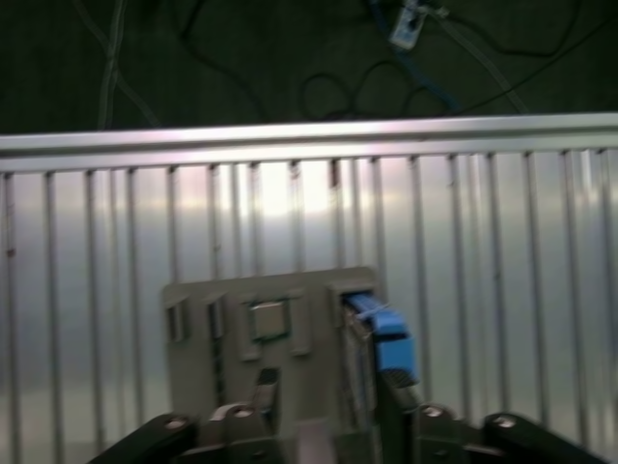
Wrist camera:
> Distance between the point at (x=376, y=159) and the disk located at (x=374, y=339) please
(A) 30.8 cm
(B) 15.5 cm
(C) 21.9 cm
C
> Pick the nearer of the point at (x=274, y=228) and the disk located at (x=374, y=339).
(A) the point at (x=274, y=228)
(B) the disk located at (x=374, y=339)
B
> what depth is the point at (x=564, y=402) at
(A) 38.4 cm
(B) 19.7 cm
A
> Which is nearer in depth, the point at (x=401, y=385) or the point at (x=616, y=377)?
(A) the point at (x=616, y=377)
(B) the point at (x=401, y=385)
B
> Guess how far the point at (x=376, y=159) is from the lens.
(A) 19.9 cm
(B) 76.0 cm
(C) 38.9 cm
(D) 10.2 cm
C
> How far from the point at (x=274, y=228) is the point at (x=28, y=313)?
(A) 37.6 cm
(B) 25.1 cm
B
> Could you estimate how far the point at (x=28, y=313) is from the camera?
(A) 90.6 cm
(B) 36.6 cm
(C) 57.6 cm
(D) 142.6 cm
B
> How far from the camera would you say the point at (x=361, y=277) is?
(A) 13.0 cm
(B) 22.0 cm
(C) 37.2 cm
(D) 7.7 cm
C
